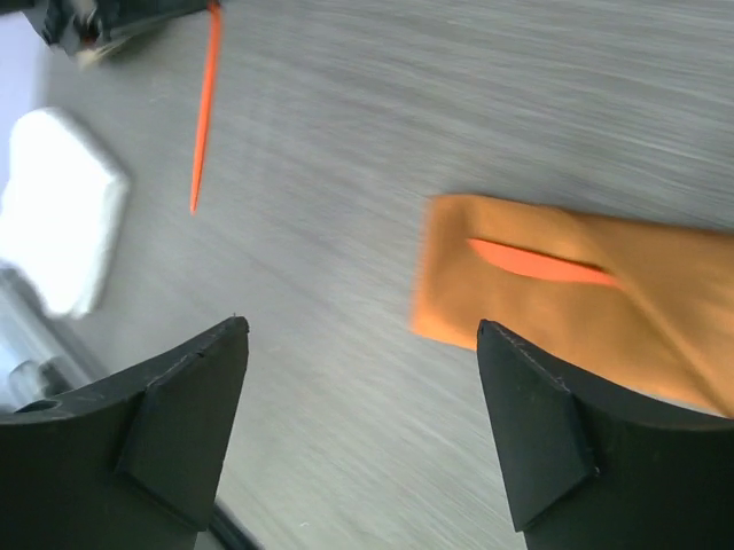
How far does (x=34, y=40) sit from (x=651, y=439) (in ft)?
2.454

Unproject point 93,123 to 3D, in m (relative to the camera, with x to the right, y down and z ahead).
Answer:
(-0.304, -0.167, 0.491)

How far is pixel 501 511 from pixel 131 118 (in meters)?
0.477

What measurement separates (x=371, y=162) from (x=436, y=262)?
91mm

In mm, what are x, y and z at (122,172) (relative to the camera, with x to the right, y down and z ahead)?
(-257, -106, 464)

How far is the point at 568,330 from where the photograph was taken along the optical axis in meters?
0.229

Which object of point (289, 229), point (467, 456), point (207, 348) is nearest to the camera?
point (207, 348)

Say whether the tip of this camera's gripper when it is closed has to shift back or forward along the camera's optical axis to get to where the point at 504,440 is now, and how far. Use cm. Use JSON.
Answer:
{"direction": "back", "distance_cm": 3.1}

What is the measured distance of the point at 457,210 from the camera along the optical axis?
24.9 cm

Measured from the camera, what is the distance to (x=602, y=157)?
0.227 meters

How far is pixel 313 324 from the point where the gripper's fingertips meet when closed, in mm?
196

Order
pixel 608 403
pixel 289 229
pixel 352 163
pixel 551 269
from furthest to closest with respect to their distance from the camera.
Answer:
pixel 289 229, pixel 352 163, pixel 551 269, pixel 608 403

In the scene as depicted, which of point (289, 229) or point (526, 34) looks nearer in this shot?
point (526, 34)

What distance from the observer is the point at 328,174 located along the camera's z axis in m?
0.322

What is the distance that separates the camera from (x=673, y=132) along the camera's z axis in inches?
8.25

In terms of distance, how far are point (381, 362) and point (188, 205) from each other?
23.6 cm

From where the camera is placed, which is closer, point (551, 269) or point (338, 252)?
point (551, 269)

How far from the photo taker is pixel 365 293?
313mm

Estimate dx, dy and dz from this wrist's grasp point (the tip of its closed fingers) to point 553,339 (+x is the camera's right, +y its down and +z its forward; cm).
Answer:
(9.9, 1.6, 8.3)

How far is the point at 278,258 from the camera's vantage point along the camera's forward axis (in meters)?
0.356

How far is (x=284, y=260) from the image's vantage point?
1.152ft

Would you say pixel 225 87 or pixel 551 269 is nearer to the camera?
pixel 551 269

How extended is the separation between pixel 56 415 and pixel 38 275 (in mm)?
582

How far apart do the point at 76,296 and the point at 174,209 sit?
18.3 centimetres

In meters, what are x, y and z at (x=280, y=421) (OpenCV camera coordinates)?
(-0.072, 0.120, 0.368)

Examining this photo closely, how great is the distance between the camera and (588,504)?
74 millimetres

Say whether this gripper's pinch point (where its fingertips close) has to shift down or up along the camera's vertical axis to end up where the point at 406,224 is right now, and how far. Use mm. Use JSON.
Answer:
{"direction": "up", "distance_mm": 51}
